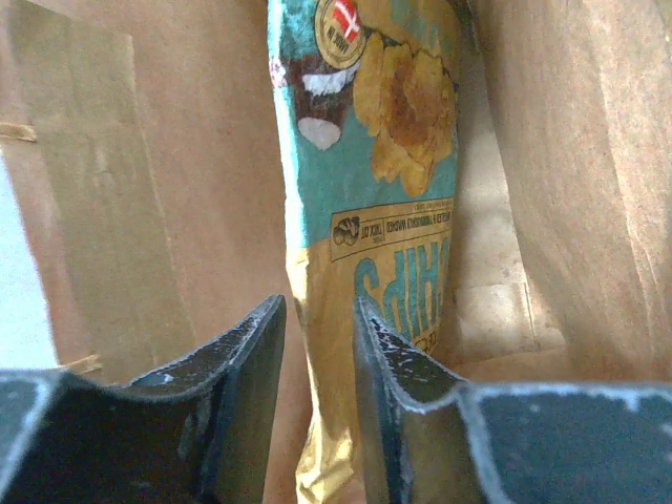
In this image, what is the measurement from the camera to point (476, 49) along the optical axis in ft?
0.97

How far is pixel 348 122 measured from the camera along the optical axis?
0.495 ft

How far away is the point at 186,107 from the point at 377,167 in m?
0.09

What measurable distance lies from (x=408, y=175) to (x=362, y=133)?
0.148 feet

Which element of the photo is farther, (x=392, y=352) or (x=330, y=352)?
(x=330, y=352)

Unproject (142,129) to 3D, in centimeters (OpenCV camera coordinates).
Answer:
(-7.5, -4.8, 15.8)

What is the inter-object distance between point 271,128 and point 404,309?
11.9cm

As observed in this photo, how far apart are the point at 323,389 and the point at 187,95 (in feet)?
0.44

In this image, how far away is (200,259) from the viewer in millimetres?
178

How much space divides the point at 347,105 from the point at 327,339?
0.09 metres

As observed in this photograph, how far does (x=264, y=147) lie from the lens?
21.7cm

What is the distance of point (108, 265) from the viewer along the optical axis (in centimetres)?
14.5

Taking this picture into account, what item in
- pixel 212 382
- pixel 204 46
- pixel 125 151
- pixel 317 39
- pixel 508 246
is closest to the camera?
pixel 212 382

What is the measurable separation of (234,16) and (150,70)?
2.55 inches

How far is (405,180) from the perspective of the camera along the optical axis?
19.5 centimetres

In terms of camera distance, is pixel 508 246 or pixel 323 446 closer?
pixel 323 446

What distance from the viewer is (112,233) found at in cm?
14.7

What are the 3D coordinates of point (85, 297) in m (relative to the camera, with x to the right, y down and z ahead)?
(-0.084, 0.015, 0.138)

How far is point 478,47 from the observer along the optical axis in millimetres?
293

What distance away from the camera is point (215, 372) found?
7.7 centimetres

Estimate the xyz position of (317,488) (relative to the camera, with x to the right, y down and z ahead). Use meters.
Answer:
(-0.006, 0.086, 0.149)

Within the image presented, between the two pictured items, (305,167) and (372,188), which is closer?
(305,167)

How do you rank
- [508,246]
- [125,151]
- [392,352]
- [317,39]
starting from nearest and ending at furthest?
1. [392,352]
2. [317,39]
3. [125,151]
4. [508,246]
